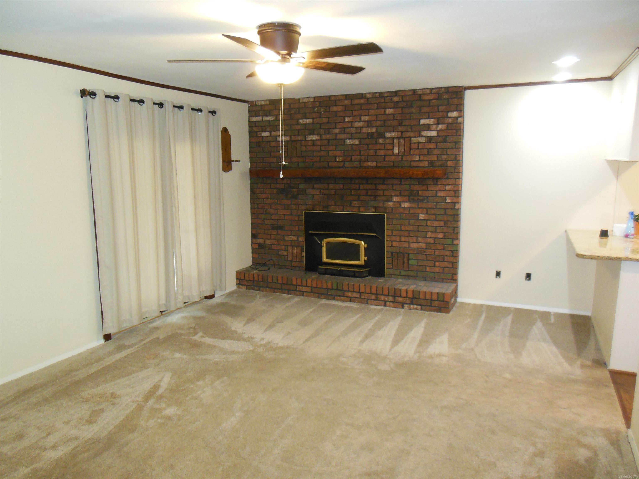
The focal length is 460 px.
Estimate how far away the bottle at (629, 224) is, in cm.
431.4
